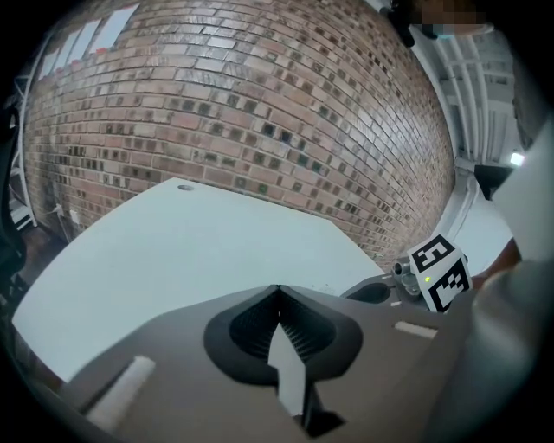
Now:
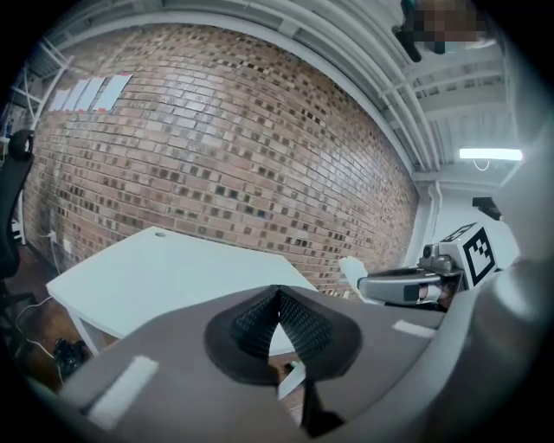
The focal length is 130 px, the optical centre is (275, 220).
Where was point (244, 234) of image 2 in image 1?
[292, 190]
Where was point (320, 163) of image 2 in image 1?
[385, 118]
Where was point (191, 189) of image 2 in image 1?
[228, 125]
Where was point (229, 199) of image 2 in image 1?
[280, 143]
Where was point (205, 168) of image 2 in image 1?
[249, 98]
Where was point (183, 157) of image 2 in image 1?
[217, 83]
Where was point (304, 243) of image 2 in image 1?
[353, 209]
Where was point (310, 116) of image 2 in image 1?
[377, 62]
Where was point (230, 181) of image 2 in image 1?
[283, 118]
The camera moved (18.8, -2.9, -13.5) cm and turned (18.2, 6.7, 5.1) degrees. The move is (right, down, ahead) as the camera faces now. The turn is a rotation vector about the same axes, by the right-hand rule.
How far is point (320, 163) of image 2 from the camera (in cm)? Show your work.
Match in image 1: (385, 118)
Lens distortion: too large to triangulate
Depth ≈ 86.3 cm
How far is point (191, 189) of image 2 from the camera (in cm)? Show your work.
Match in image 1: (228, 125)
Lens distortion: too large to triangulate
Depth ≈ 60.5 cm
